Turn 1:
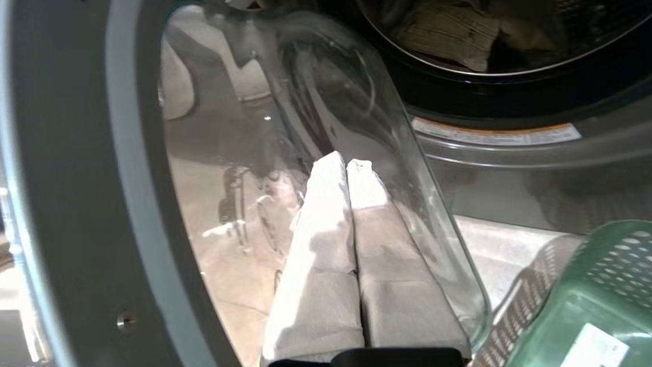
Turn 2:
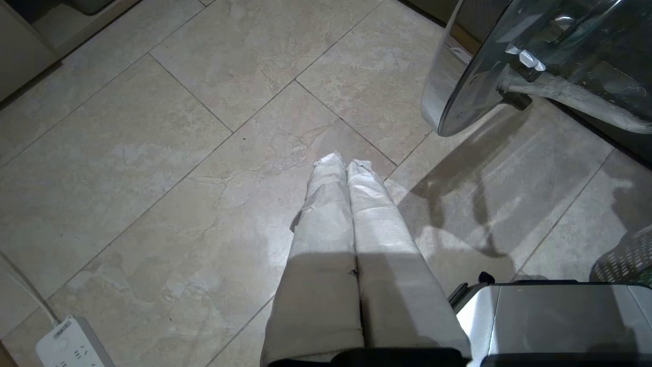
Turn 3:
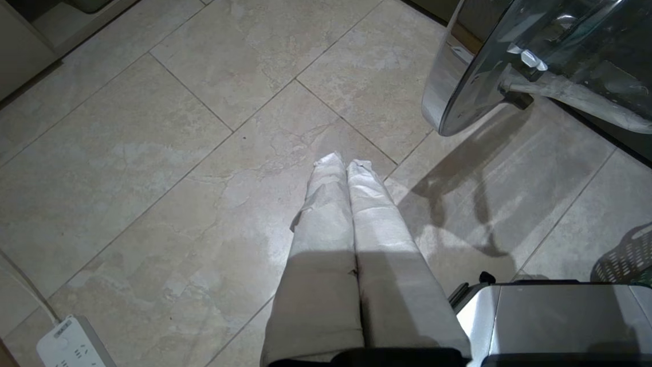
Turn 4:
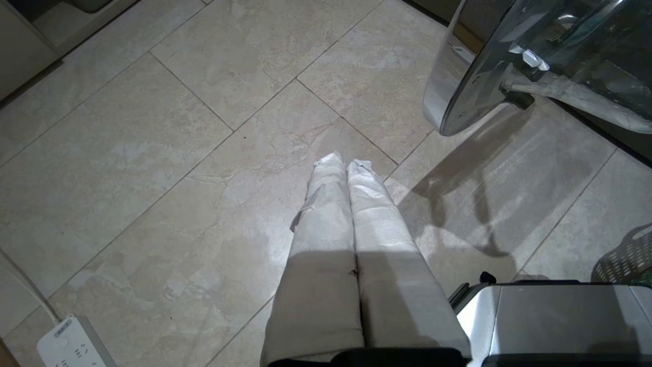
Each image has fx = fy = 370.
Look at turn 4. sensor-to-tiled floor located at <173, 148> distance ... 85.3 centimeters
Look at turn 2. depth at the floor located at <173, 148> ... 85.5 centimeters
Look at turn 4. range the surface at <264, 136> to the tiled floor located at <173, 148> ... 21.2 centimeters
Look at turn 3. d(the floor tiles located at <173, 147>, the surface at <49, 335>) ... 45.4 centimeters
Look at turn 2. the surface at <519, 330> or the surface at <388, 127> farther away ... the surface at <388, 127>
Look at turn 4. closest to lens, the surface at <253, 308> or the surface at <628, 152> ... the surface at <253, 308>
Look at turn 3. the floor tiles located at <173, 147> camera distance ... 85.4 centimeters
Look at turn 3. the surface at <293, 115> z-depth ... 88.8 centimeters
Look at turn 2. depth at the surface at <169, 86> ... 90.7 centimeters
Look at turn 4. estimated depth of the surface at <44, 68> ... 88.9 centimeters
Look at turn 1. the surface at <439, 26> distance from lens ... 60.5 centimeters
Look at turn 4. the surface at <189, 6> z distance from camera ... 98.3 centimeters
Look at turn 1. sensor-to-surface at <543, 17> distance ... 60.8 centimeters
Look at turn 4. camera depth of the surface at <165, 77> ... 91.2 centimeters
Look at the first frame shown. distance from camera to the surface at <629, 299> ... 70.3 centimeters
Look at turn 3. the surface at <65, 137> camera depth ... 85.5 centimeters
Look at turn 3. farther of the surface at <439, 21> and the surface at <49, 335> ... the surface at <439, 21>
